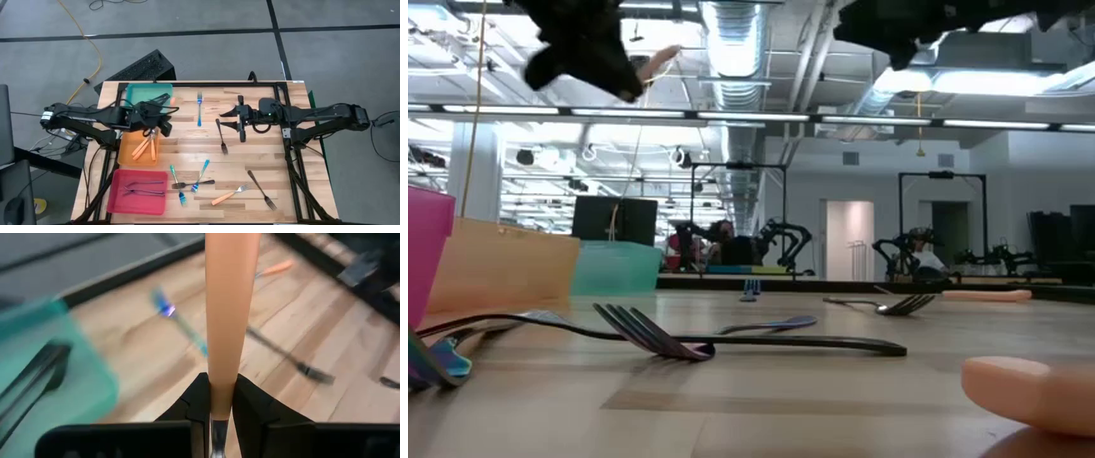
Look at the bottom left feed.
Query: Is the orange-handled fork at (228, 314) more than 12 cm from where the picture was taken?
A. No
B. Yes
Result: A.
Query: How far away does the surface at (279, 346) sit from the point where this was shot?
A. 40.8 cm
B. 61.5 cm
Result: A.
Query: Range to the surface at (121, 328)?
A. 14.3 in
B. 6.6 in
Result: A.
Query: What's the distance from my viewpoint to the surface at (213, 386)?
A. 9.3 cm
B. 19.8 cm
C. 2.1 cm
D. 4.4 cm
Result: A.
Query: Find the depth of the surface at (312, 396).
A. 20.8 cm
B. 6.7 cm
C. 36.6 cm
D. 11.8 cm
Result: C.
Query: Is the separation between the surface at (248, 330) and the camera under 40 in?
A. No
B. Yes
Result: B.
